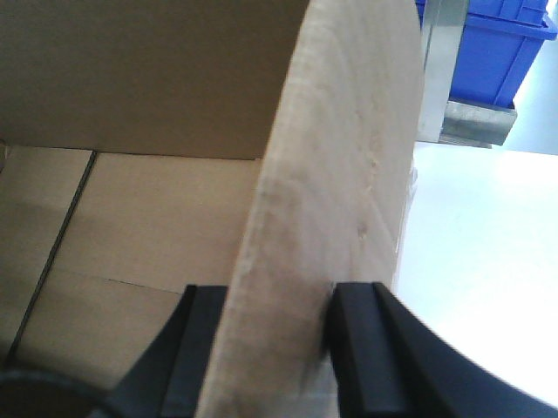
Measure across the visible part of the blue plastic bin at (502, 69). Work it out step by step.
Actual size ≈ 14.2 cm
Endpoints: (495, 104), (512, 22)
Size in the image = sqrt((512 - 495)^2 + (104 - 22)^2) = 84 px
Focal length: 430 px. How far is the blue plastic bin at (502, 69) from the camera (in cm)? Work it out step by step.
Distance from the camera = focal length * actual size / size in the image = 430 * 14.2 / 84 = 72.7 cm
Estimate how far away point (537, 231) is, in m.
0.61
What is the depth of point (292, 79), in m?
0.10
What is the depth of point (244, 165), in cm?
34.8
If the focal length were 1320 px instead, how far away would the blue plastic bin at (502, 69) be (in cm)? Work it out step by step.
Distance from the camera = focal length * actual size / size in the image = 1320 * 14.2 / 84 = 223.1 cm
